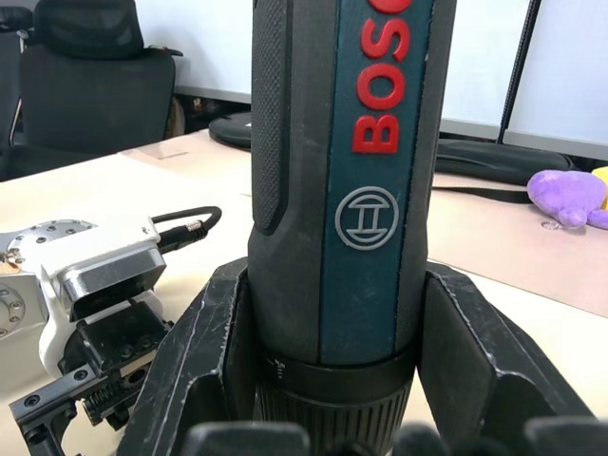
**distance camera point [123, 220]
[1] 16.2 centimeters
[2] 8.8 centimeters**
1

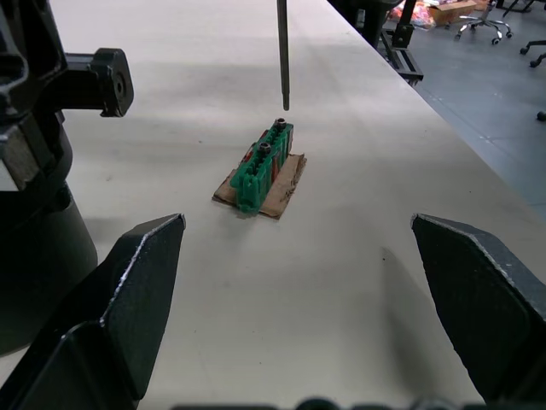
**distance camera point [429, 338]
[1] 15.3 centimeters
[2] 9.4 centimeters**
2

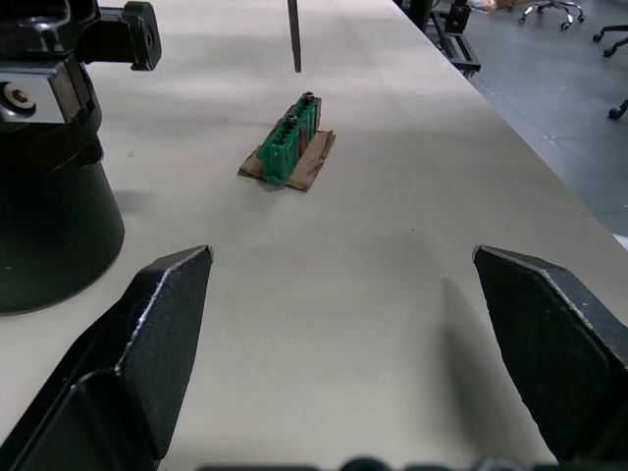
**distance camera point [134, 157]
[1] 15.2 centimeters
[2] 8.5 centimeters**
1

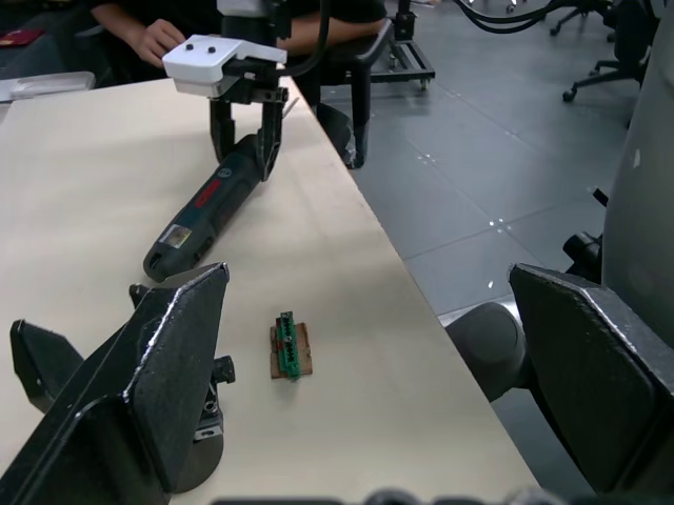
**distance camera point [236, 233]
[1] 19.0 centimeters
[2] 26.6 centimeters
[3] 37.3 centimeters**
3

